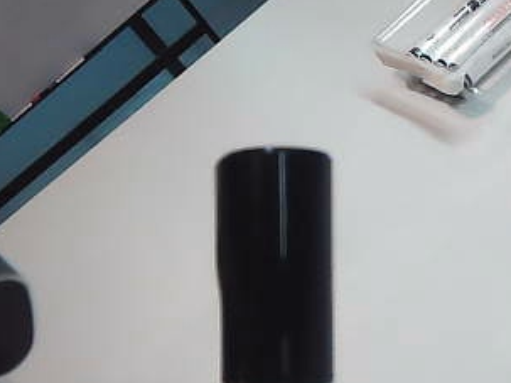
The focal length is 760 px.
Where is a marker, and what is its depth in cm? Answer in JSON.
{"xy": [274, 269], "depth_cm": 9.9}
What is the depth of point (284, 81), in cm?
57.5
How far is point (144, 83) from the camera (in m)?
2.072
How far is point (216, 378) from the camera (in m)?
0.357
